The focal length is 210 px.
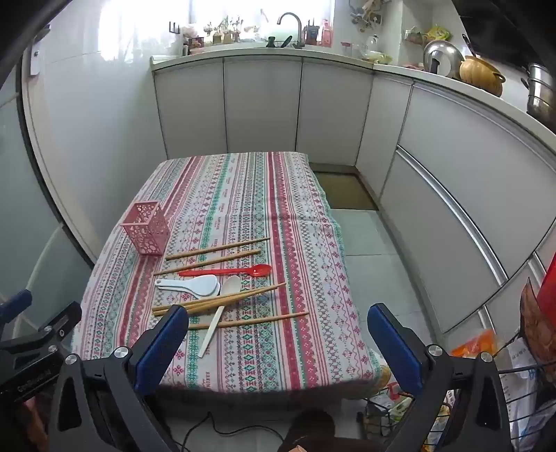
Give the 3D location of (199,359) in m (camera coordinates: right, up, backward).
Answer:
(-0.131, -0.189, -0.299)

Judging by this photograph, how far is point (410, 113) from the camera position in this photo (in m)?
0.642

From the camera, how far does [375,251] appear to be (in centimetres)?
91.2

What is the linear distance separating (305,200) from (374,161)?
728mm

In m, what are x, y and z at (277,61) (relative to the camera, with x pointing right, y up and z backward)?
(-0.012, 0.941, -0.802)

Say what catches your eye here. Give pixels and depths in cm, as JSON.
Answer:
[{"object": "pink perforated utensil holder", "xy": [147, 232], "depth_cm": 38.1}, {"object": "white spoon", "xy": [217, 314], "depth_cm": 34.8}, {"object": "red spoon", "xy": [226, 271], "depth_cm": 41.6}, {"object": "patterned tablecloth", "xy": [257, 341], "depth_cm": 33.2}, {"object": "white rice paddle", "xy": [191, 285], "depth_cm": 38.9}]

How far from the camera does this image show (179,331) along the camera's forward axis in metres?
0.097

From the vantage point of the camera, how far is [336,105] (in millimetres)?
997

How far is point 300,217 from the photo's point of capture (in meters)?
0.536

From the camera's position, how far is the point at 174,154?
1.155 metres

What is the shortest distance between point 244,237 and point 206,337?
243 millimetres

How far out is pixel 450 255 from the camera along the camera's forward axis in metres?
0.540

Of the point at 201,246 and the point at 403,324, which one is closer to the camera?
the point at 201,246

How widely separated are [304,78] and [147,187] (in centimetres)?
93.8

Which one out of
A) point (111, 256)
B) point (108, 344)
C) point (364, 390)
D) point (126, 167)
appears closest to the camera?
point (108, 344)

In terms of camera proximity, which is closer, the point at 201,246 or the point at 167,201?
the point at 201,246

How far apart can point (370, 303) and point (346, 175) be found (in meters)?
0.950

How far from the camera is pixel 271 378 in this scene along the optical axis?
0.290 meters
